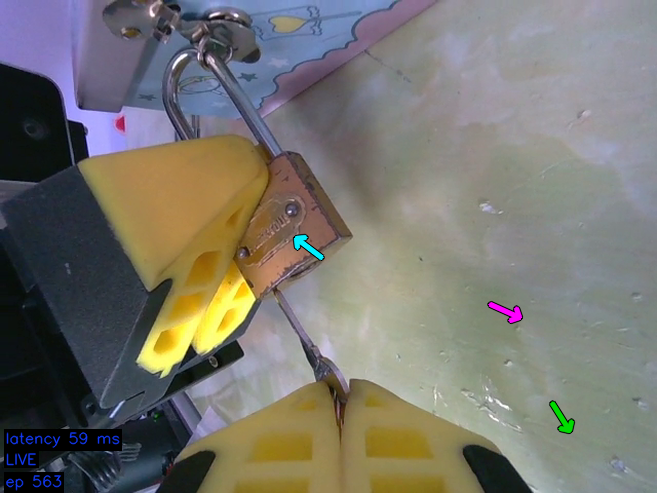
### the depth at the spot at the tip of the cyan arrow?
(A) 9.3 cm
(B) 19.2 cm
(A)

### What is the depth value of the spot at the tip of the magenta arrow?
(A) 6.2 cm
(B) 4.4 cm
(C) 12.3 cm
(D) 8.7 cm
(D)

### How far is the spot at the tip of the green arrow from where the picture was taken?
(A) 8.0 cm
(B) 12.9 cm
(A)

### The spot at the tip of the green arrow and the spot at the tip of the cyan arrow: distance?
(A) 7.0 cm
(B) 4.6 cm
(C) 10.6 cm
(A)

